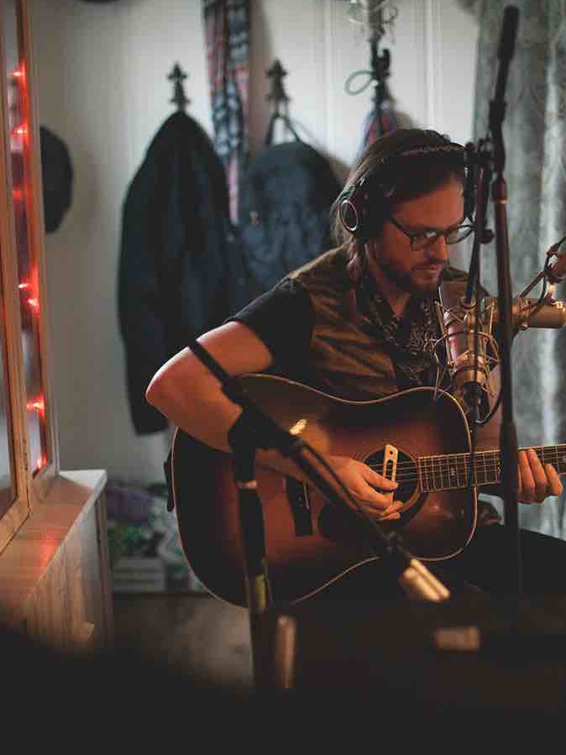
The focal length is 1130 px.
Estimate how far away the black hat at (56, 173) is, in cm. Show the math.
Endpoints: (45, 126), (51, 234)
True span ≈ 36.2 cm
Apparent span = √((51 - 45)² + (234 - 126)²) = 108 px
Distance = focal length × true span / apparent span = 1130 × 36.2 / 108 = 378.8 cm
